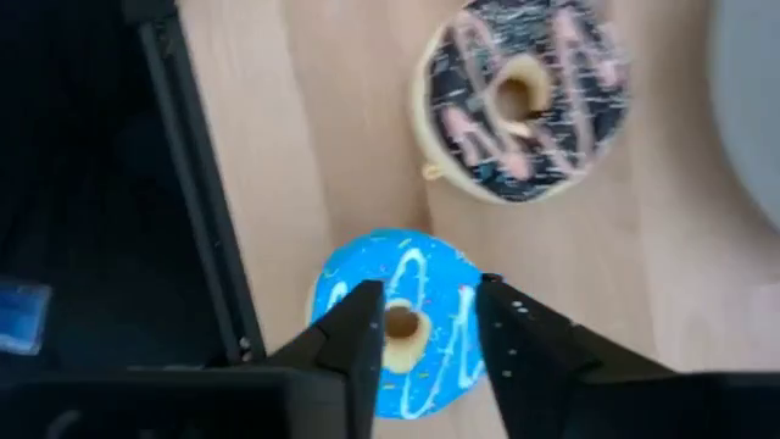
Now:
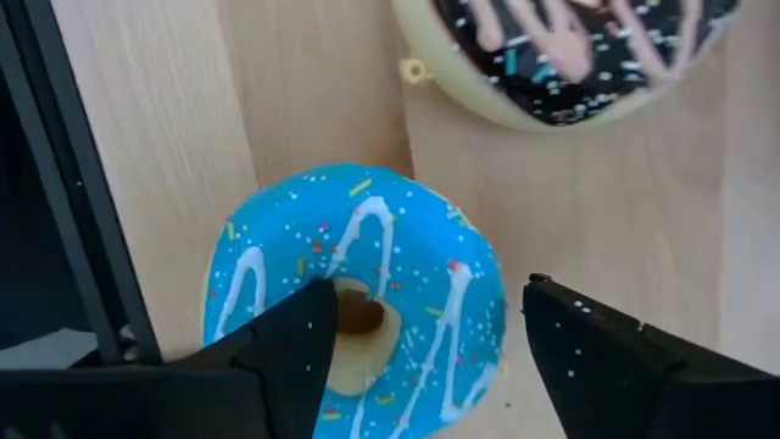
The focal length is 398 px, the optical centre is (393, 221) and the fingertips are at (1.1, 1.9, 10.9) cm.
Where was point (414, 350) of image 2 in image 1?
[440, 342]
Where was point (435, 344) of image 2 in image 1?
[453, 337]
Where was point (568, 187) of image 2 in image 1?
[533, 236]
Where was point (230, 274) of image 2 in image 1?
[327, 300]
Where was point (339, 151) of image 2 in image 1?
[385, 218]
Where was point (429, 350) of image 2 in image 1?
[449, 341]
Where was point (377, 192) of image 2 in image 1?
[414, 245]
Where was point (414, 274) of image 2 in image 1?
[438, 294]
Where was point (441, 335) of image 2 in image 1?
[456, 331]
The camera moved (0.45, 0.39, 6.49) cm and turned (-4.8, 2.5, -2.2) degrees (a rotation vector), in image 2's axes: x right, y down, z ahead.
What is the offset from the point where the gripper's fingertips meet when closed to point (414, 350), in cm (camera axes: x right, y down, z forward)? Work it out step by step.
Match in image 1: (440, 342)
Lens distortion: small
Corrected for the turn = (440, 342) rotated by (4.8, -2.5, 2.2) degrees = (418, 307)
Parallax in y = 307 - 350 = -43 px
Pixels from centre = 307 - 221 = 86 px
Depth = (focal length * move down - pixels from centre * move ahead) / parallax = (398 * 0.39 - 86 * 6.49) / (-43) = (155.22 - 558.14) / (-43) = -402.92 / (-43) = 9.4 cm
Right of the camera = (x - centre x) * depth / focal length = (414 - 393) * 9.4 / 398 = 0.5 cm
Down from the camera = (y - centre y) * depth / focal length = (350 - 221) * 9.4 / 398 = 3.0 cm
From the fingertips = (right, down, depth) - fingertips = (0.5, 3.0, 9.4) - (1.1, 1.9, 10.9) = (-0.6, 1.1, -1.5) cm
Between the fingers? yes
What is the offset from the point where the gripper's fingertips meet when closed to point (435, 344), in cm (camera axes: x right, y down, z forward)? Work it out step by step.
Match in image 1: (453, 337)
Lens distortion: small
Corrected for the turn = (453, 337) rotated by (4.8, -2.5, 2.2) degrees = (431, 303)
Parallax in y = 303 - 344 = -41 px
Pixels from centre = 303 - 221 = 82 px
Depth = (focal length * move down - pixels from centre * move ahead) / parallax = (398 * 0.39 - 82 * 6.49) / (-41) = (155.22 - 532.18) / (-41) = -376.96 / (-41) = 9.2 cm
Right of the camera = (x - centre x) * depth / focal length = (435 - 393) * 9.2 / 398 = 1.0 cm
Down from the camera = (y - centre y) * depth / focal length = (344 - 221) * 9.2 / 398 = 2.8 cm
From the fingertips = (right, down, depth) - fingertips = (1.0, 2.8, 9.2) - (1.1, 1.9, 10.9) = (-0.1, 0.9, -1.7) cm
Between the fingers? yes
